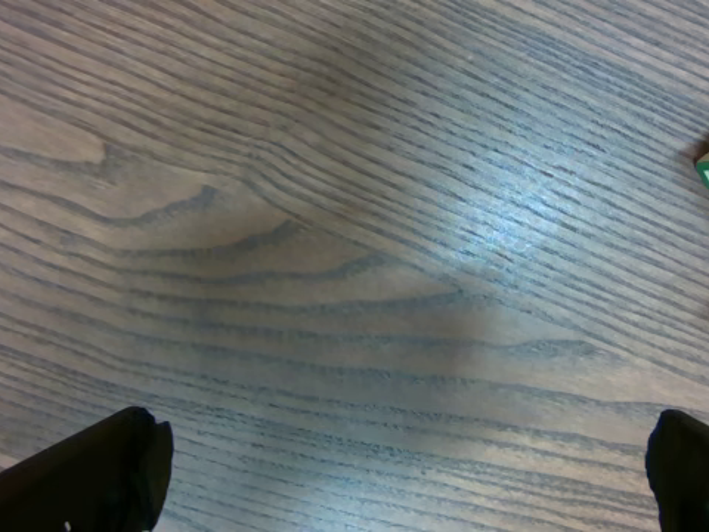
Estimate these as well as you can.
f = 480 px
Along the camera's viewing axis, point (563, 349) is 0.169 m out.
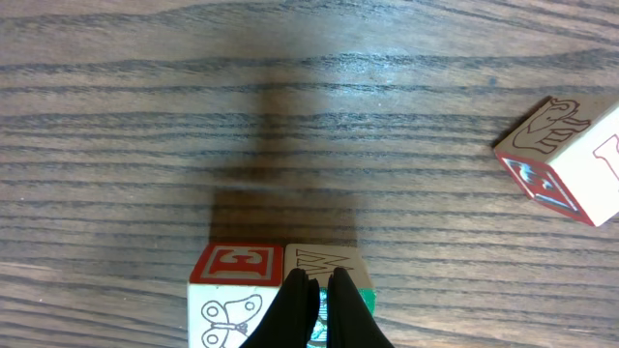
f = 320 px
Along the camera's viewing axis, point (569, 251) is 0.135 m out.
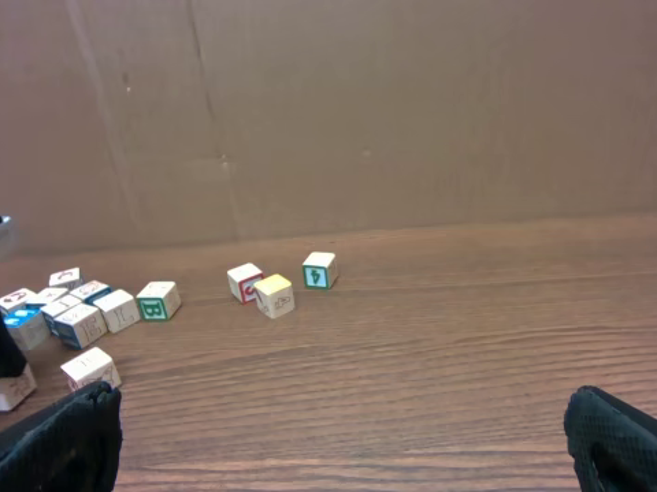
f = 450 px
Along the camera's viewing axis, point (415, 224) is 0.631 m out.
